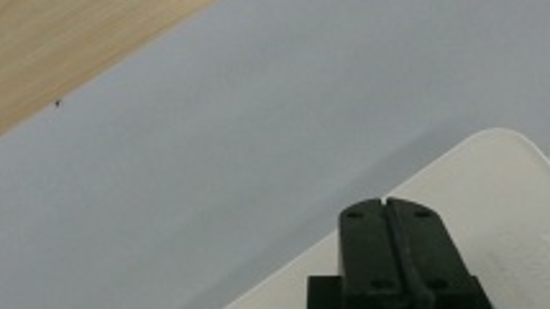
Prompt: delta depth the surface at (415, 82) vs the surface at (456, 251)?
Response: 0.100 metres.

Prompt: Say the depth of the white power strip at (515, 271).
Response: 0.126 metres.

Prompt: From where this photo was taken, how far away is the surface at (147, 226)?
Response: 0.199 metres.

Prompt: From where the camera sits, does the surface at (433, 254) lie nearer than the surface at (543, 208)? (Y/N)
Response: Y.

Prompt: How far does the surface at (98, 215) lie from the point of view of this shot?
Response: 0.207 metres.

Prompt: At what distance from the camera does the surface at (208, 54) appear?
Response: 0.219 metres.

